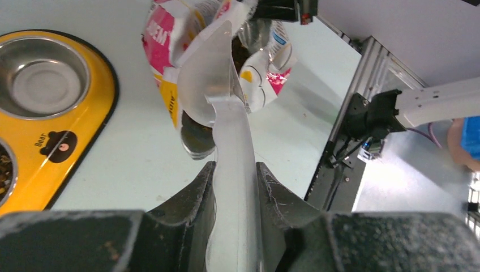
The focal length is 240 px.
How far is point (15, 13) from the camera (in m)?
0.423
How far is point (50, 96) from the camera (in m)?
0.407
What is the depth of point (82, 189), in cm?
40.1
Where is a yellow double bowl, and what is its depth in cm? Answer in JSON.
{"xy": [59, 83], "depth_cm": 41.5}
